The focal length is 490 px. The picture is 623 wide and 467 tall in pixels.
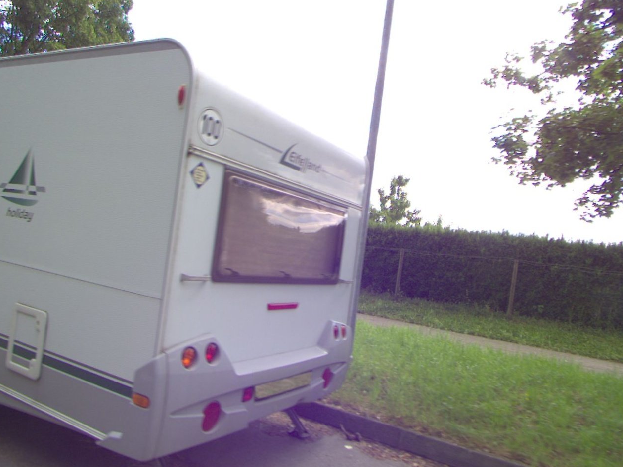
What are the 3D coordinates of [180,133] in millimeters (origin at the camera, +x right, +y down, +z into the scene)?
(-648, -475, 2459)

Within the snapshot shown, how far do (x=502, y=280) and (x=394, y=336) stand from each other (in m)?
7.64

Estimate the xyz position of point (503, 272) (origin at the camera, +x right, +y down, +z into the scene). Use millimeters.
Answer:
(5310, 1041, 13265)

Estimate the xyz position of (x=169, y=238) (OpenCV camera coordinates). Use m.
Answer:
(-0.69, 0.03, 2.42)

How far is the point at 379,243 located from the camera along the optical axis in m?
15.2

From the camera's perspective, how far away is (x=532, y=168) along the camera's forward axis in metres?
6.06

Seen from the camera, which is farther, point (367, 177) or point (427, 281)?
point (427, 281)

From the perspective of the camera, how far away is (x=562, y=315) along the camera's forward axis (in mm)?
12502

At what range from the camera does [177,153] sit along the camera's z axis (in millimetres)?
2460

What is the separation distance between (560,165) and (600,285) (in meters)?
8.35

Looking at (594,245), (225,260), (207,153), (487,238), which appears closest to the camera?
(207,153)

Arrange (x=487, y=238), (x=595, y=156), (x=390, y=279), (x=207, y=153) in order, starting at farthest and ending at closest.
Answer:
(x=390, y=279) > (x=487, y=238) > (x=595, y=156) > (x=207, y=153)

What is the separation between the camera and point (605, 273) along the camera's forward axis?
12.1 m

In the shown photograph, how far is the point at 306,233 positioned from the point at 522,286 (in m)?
11.3

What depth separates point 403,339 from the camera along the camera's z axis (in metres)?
6.79

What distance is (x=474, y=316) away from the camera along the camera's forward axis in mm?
13050

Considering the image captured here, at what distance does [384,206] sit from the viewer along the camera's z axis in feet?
66.6

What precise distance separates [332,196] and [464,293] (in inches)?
437

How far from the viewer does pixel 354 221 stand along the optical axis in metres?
4.08

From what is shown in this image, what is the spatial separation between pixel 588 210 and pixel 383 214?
11.4 meters

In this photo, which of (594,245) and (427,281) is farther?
(427,281)

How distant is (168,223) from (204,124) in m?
0.51
